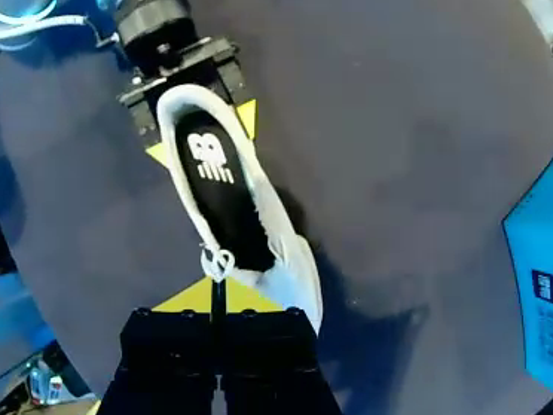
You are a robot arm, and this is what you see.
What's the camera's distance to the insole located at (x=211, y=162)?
The z-distance from the camera to the insole located at (x=211, y=162) is 30.2 cm.

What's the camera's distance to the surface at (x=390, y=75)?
The z-distance from the camera to the surface at (x=390, y=75) is 35.0 cm.

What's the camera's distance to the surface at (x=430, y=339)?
The z-distance from the camera to the surface at (x=430, y=339) is 38.0 cm.

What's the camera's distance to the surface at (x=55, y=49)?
The z-distance from the camera to the surface at (x=55, y=49) is 31.8 cm.

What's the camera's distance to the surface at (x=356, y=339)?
The z-distance from the camera to the surface at (x=356, y=339) is 37.2 cm.

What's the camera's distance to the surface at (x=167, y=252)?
The z-distance from the camera to the surface at (x=167, y=252) is 34.9 cm.

